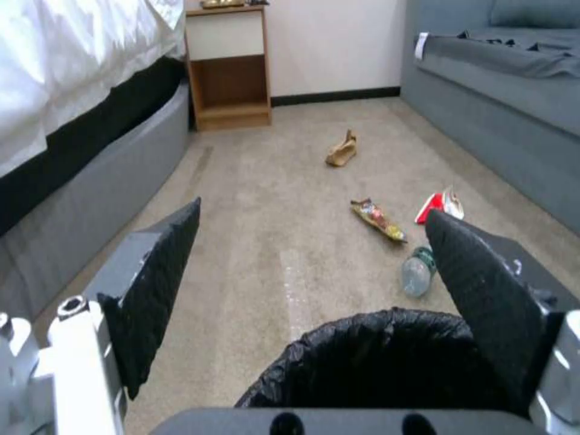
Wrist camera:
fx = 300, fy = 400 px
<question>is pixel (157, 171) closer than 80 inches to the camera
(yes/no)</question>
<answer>Yes</answer>
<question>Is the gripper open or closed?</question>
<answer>The gripper is open.</answer>
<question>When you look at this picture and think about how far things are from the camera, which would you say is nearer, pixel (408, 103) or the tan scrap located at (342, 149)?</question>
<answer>The tan scrap located at (342, 149)</answer>
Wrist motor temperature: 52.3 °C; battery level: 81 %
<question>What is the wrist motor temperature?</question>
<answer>52.3 °C</answer>
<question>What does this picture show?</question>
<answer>A robot's gripper is above a black-lined bin in a room with a bed, a grey sofa and a small wooden cabinet, with several pieces of litter on the carpet.</answer>
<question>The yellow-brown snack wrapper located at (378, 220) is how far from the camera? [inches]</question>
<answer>Around 33.5 inches</answer>
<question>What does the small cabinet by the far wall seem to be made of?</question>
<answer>Wood</answer>
